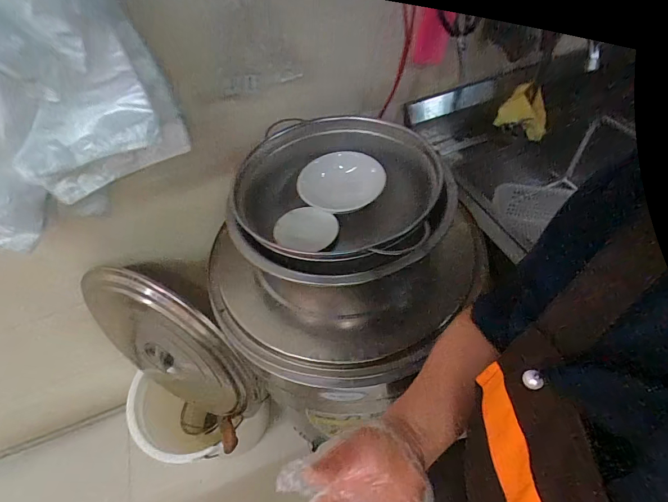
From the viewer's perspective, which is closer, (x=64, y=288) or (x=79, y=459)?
(x=64, y=288)

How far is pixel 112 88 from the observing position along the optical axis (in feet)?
1.665

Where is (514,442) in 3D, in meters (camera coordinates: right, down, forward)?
(0.123, 0.129, 0.237)

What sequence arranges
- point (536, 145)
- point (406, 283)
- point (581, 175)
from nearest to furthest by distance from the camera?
1. point (406, 283)
2. point (536, 145)
3. point (581, 175)

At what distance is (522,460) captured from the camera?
0.747 feet

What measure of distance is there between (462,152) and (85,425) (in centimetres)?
160.8

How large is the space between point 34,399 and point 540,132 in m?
1.800

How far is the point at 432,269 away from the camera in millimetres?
595

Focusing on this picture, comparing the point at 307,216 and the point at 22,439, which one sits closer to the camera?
the point at 307,216

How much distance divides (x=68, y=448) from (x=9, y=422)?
22.4 cm

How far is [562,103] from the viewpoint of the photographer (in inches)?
35.49

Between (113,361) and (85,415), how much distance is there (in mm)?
344

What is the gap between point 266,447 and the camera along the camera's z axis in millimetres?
1237

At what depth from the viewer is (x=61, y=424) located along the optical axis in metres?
1.327

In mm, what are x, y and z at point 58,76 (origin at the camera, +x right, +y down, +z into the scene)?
(-373, -236, 474)

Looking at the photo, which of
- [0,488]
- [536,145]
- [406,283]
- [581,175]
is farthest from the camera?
[0,488]

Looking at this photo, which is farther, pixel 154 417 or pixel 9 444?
pixel 9 444

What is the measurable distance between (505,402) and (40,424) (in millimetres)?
1690

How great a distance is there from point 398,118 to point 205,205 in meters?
0.528

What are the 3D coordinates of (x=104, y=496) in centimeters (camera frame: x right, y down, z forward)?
(-77.4, 82.6, 118.1)

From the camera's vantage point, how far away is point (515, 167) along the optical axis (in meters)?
0.953

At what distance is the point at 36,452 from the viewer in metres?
1.269

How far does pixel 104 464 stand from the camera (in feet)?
4.015
